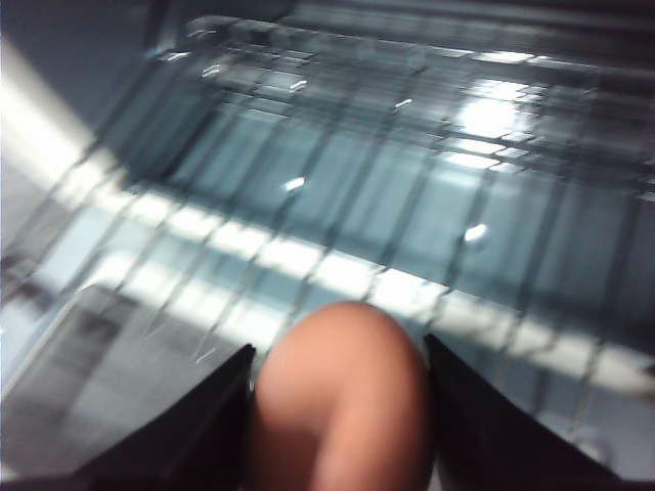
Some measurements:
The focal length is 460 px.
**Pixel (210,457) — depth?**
about 8.4 centimeters

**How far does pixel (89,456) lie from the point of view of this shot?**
about 22.3 centimeters

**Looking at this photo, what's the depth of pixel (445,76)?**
about 26.4 centimeters

